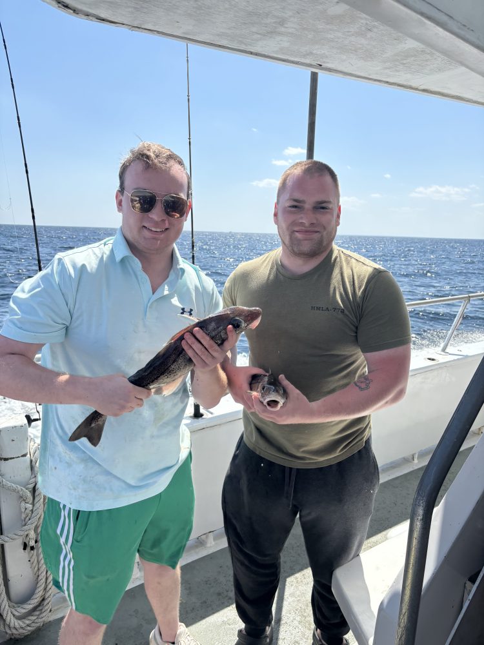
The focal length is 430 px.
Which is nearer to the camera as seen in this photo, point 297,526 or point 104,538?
point 104,538

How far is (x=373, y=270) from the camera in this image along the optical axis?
254 cm

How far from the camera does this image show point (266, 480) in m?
2.65

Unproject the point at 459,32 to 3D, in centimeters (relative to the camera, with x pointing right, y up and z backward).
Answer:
(81, 108, -160)

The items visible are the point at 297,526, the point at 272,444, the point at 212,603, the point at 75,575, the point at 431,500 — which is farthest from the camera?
the point at 297,526

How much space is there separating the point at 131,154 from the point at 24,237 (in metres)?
64.9

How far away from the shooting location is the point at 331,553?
260 cm

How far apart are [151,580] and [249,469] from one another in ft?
2.90

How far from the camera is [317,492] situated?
8.39 feet

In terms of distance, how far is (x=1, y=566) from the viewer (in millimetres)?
2828

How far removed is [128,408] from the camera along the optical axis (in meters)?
2.09

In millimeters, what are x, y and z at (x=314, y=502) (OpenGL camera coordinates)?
(430, -1064, -2553)

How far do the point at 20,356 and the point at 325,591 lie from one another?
89.1 inches

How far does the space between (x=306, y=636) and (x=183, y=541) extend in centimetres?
114

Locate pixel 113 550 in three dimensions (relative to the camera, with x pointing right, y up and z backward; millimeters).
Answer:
(-687, -1218, -2301)

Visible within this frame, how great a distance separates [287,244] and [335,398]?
970 mm

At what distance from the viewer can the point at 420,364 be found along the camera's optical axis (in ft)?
16.0

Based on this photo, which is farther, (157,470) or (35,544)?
(35,544)

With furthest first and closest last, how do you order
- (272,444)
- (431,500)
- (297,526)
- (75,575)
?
(297,526), (272,444), (75,575), (431,500)

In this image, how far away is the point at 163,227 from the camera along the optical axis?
2346 millimetres

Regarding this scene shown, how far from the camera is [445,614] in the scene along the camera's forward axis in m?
1.61

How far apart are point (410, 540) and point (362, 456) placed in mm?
1499

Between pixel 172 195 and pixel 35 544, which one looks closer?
pixel 172 195
